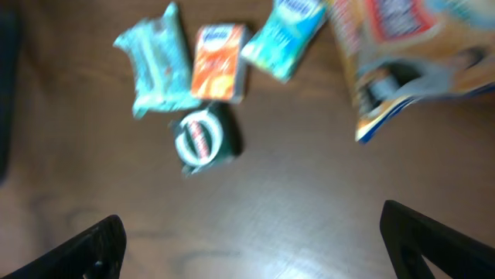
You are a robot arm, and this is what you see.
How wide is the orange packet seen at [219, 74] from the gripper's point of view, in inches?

2.2 inches

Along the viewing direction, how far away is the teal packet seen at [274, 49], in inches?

8.9 inches

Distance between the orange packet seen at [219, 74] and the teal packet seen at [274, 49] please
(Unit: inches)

2.3 inches

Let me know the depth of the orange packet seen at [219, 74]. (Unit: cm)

24.9 centimetres

